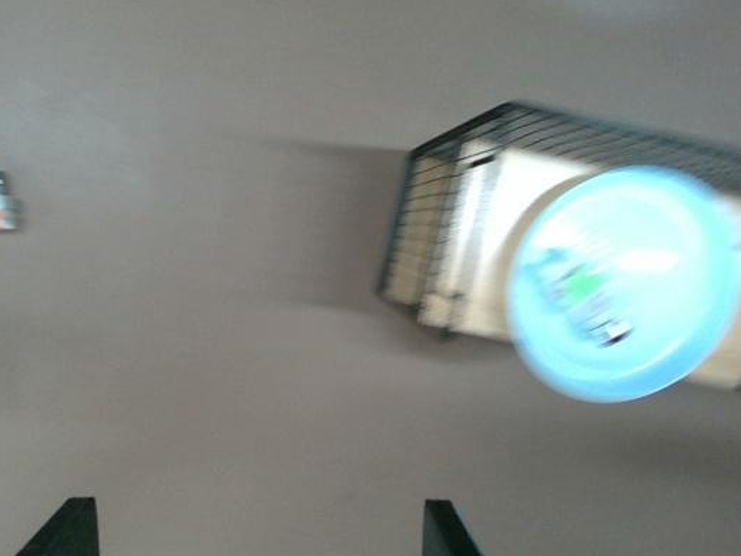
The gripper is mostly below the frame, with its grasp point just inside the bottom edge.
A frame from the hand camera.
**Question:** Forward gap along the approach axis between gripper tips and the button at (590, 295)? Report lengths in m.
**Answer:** 0.282 m

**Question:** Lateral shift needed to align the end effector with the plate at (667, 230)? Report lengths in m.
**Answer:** 0.303 m right

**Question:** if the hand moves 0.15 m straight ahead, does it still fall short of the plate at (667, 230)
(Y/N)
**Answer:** Y

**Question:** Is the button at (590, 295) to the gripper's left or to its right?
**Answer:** right

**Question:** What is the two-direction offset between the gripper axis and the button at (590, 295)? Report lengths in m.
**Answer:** 0.246 m right, 0.058 m up

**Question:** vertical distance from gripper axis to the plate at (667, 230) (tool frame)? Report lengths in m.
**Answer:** 0.110 m up

